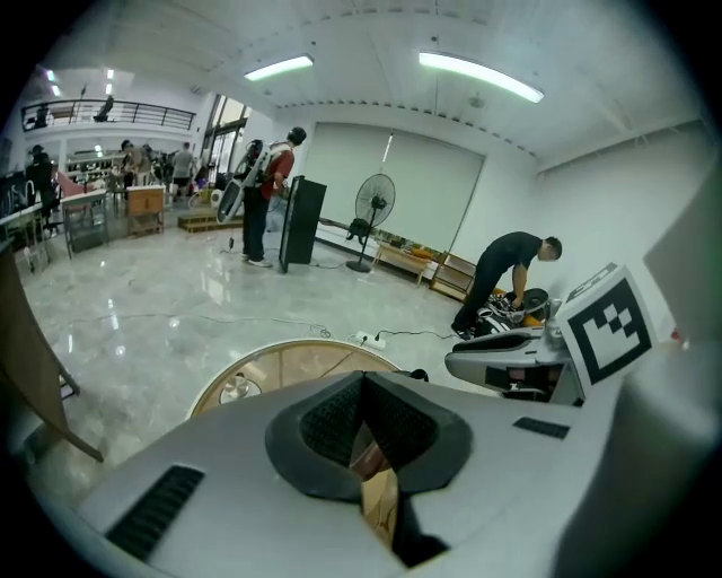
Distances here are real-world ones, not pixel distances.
distance from the point at x=376, y=160 to the point at x=474, y=309 is roughly two hundred ninety-nine centimetres
Measured point to point, the point at x=235, y=323 and the point at x=325, y=212 are three hundred two centimetres apart.
From the viewpoint of this photo, the point at x=322, y=171 is three hundred seven centimetres away.
Looking at the point at x=411, y=301 and the point at x=235, y=323, the one further back is the point at x=411, y=301.
From the camera's viewpoint, the closer of the point at x=325, y=212 and the point at x=246, y=282 is the point at x=246, y=282.
